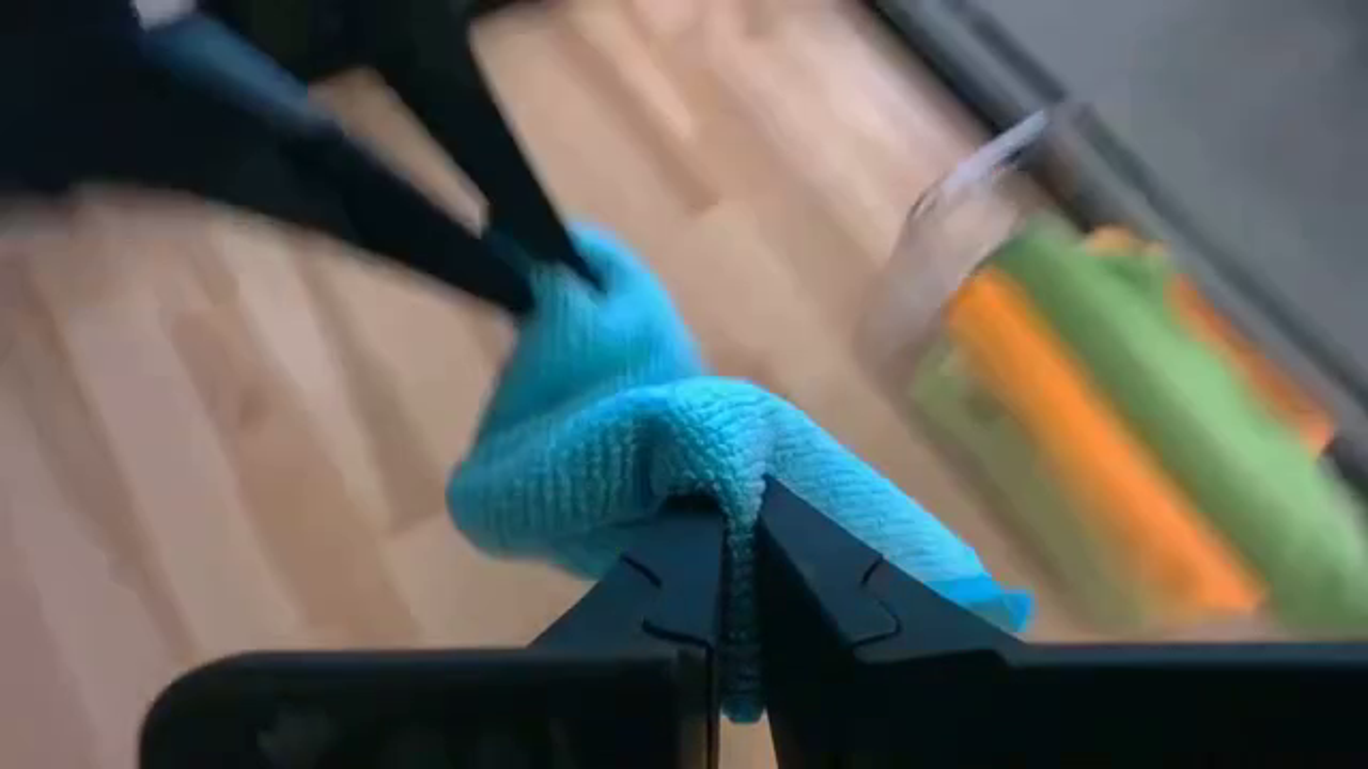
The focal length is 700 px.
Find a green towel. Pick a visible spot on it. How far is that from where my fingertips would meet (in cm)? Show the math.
Where the fingertips would meet: pixel (748, 502), depth ≈ 10.9 cm
Green towel: pixel (975, 428), depth ≈ 34.6 cm
Ahead = object depth − fingertip depth = 34.6 − 10.9 = 23.7 cm
Right of the fingertips ≈ 13.7 cm
Down from the fingertips ≈ 0.4 cm
Distance = √(ahead² + right² + down²) = √(23.7² + 13.7² + 0.4²) = 27.4 cm
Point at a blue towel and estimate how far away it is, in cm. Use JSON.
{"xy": [620, 430], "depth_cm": 9.5}
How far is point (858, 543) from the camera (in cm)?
8.1
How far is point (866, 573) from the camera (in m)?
0.073
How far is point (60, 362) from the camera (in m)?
0.357
